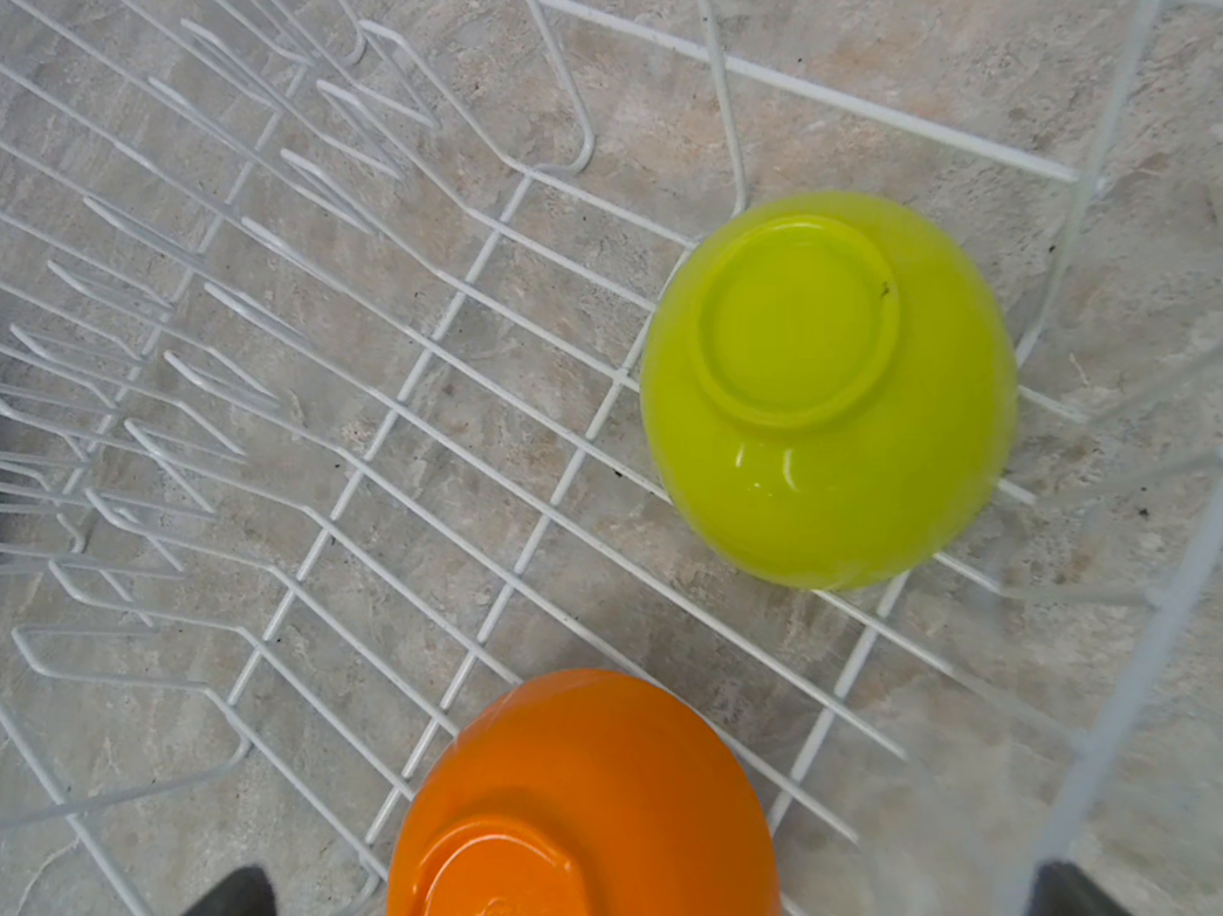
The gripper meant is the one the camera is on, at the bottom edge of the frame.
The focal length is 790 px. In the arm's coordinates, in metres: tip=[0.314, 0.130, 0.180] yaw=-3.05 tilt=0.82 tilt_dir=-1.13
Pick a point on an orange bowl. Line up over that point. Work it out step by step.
Orange bowl: pixel (584, 909)
Going straight down, the gripper lands at: (830, 788)
Gap right in the picture ≈ -0.047 m
Gap up in the picture ≈ -0.019 m
Picture right, in the arm's axes = (cos(yaw), sin(yaw)) = (cos(-3.05), sin(-3.05)) = (-0.996, -0.091)
Picture up, in the arm's axes = (-sin(yaw), cos(yaw)) = (0.091, -0.996)
Move = gap right × picture right + gap up × picture up = -0.047 × (-0.996, -0.091) + (-0.019) × (0.091, -0.996) = (0.045, 0.023) m
New position = tip + move = (0.314, 0.130) + (0.045, 0.023) = (0.359, 0.153) m
Length of the move = √(0.045² + 0.023²) = 0.051 m
Lined up already (within 0.02 m)? 0.051 ≥ 0.02, so no
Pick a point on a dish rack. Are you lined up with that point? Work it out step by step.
Dish rack: pixel (280, 250)
Going straight down, the gripper lands at: (830, 788)
Gap right in the picture ≈ -0.231 m
Gap up in the picture ≈ 0.213 m
Picture right, in the arm's axes = (cos(yaw), sin(yaw)) = (cos(-3.05), sin(-3.05)) = (-0.996, -0.091)
Picture up, in the arm's axes = (-sin(yaw), cos(yaw)) = (0.091, -0.996)
Move = gap right × picture right + gap up × picture up = -0.231 × (-0.996, -0.091) + 0.213 × (0.091, -0.996) = (0.249, -0.191) m
New position = tip + move = (0.314, 0.130) + (0.249, -0.191) = (0.563, -0.061) m
Length of the move = √(0.249² + (-0.191)²) = 0.314 m
Lined up (within 0.02 m)? 0.314 ≥ 0.02, so no
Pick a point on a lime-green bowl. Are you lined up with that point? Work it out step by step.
Lime-green bowl: pixel (825, 353)
Going straight down, the gripper lands at: (830, 788)
Gap right in the picture ≈ 0.017 m
Gap up in the picture ≈ 0.100 m
Picture right, in the arm's axes = (cos(yaw), sin(yaw)) = (cos(-3.05), sin(-3.05)) = (-0.996, -0.091)
Picture up, in the arm's axes = (-sin(yaw), cos(yaw)) = (0.091, -0.996)
Move = gap right × picture right + gap up × picture up = 0.017 × (-0.996, -0.091) + 0.100 × (0.091, -0.996) = (-0.008, -0.101) m
New position = tip + move = (0.314, 0.130) + (-0.008, -0.101) = (0.306, 0.029) m
Length of the move = √((-0.008)² + (-0.101)²) = 0.101 m
Lined up (within 0.02 m)? 0.101 ≥ 0.02, so no
